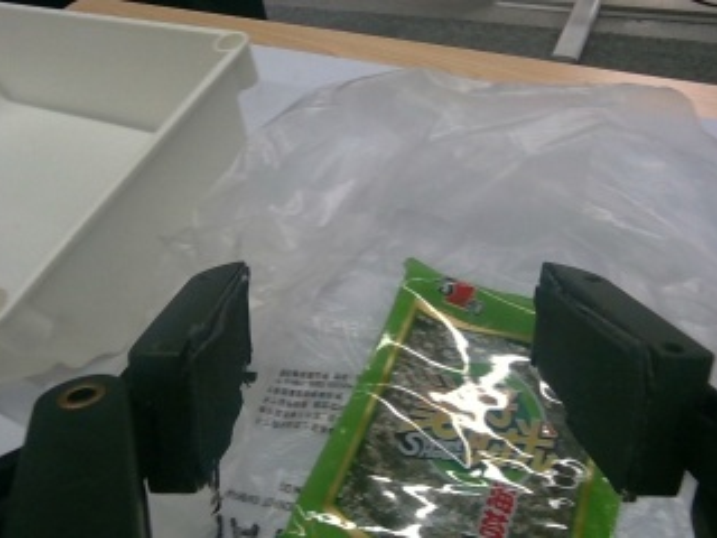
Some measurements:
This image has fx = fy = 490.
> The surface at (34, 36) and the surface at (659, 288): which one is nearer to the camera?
surface at (659, 288)
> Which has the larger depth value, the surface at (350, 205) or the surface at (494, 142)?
surface at (350, 205)
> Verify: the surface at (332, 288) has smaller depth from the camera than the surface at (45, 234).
Yep
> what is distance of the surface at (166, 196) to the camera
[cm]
24
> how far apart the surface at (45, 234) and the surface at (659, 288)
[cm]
35
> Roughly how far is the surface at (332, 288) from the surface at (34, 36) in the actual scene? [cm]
28
